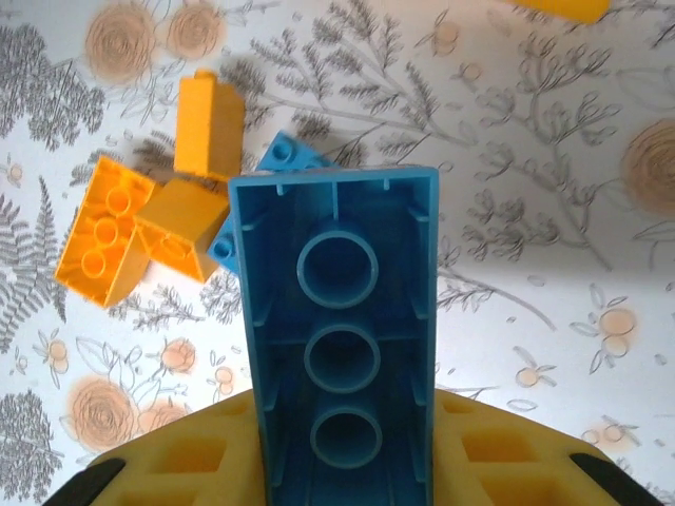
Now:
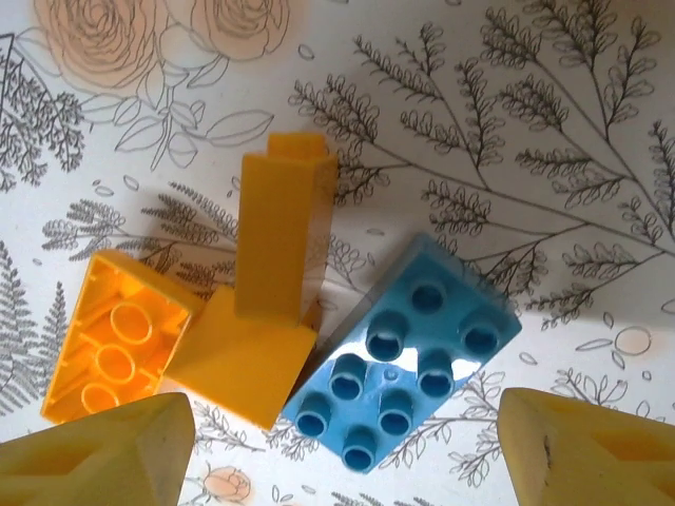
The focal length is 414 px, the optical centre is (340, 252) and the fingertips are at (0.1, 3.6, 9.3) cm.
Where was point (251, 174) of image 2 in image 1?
[184, 88]
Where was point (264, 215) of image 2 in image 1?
[190, 109]
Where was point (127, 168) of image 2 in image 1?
[126, 127]
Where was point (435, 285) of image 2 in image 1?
[283, 143]
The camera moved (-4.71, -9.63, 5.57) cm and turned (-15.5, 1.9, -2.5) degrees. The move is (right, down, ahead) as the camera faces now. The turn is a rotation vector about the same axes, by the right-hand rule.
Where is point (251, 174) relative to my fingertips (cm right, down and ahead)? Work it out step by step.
In image 1: (184, 88)
Lens distortion: small
Corrected for the turn = (184, 88) rotated by (15.5, -1.9, 2.5) degrees = (151, -74)
Parallax in y = -74 - 174 = -248 px
Pixels from centre = -74 - 252 = -326 px
Depth = (focal length × move down - pixels from centre × move ahead) / parallax = (414 × (-9.63) - (-326) × 5.57) / (-248) = (-3986.82 - (-1815.82)) / (-248) = -2171 / (-248) = 8.8 cm
Right of the camera = (x - centre x) × depth / focal length = (251 - 340) × 8.8 / 414 = -1.9 cm
Down from the camera = (y - centre y) × depth / focal length = (174 - 252) × 8.8 / 414 = -1.7 cm
Offset = (right, down, depth) - fingertips = (-1.9, -1.7, 8.8) - (0.1, 3.6, 9.3) = (-2.0, -5.3, -0.5) cm
Between the fingers? no
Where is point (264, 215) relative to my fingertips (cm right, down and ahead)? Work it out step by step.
In image 1: (190, 109)
Lens distortion: small
Corrected for the turn = (190, 109) rotated by (15.5, -1.9, 2.5) degrees = (160, -45)
Parallax in y = -45 - 215 = -260 px
Pixels from centre = -45 - 252 = -297 px
Depth = (focal length × move down - pixels from centre × move ahead) / parallax = (414 × (-9.63) - (-297) × 5.57) / (-260) = (-3986.82 - (-1654.29)) / (-260) = -2332.53 / (-260) = 9.0 cm
Right of the camera = (x - centre x) × depth / focal length = (264 - 340) × 9.0 / 414 = -1.7 cm
Down from the camera = (y - centre y) × depth / focal length = (215 - 252) × 9.0 / 414 = -0.8 cm
Offset = (right, down, depth) - fingertips = (-1.7, -0.8, 9.0) - (0.1, 3.6, 9.3) = (-1.8, -4.4, -0.3) cm
Between the fingers? no
